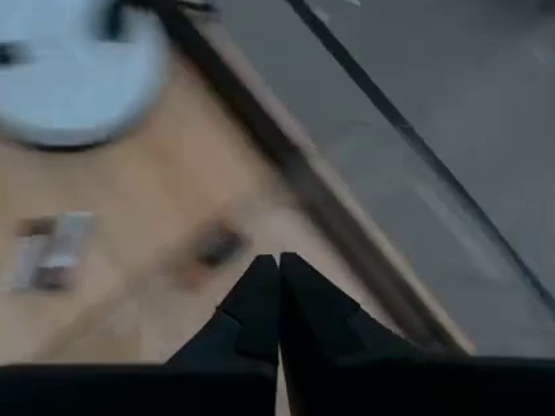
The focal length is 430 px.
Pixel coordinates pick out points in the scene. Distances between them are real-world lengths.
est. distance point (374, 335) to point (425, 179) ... 1.547 metres
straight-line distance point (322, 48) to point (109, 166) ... 1.407 metres
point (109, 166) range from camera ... 0.270 metres
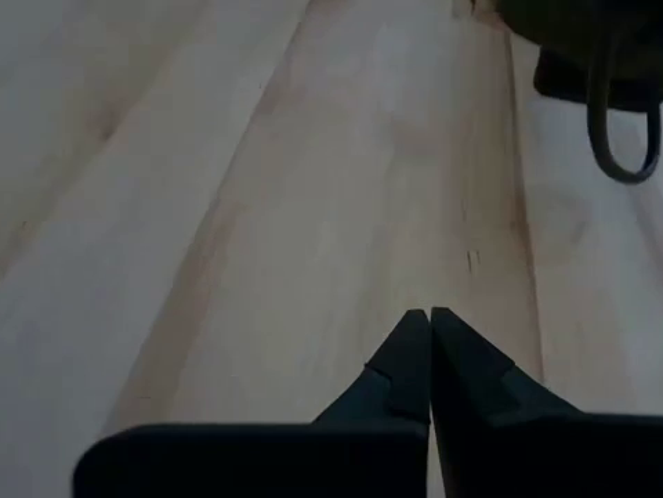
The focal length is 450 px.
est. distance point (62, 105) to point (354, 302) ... 0.139 metres
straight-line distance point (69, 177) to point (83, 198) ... 0.011 metres
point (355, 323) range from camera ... 0.159 metres
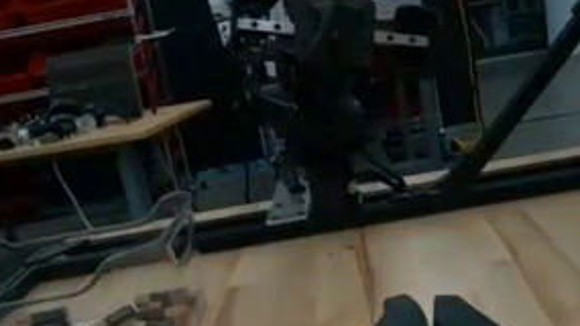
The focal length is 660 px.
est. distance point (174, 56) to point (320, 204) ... 3.009 metres
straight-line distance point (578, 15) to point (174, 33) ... 3.096 metres
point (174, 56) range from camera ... 3.642 metres
